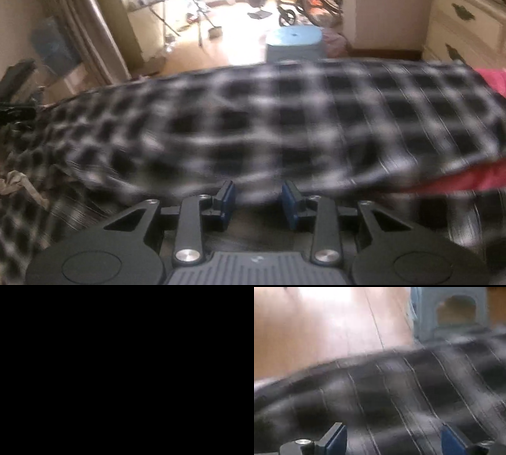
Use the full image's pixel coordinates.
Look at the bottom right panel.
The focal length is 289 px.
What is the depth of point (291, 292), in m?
1.49
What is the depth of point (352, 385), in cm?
29.8
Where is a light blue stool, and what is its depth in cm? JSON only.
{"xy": [447, 290], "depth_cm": 96.2}
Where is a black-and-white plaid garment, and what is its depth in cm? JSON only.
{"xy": [468, 391], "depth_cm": 28.4}
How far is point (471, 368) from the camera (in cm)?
30.6
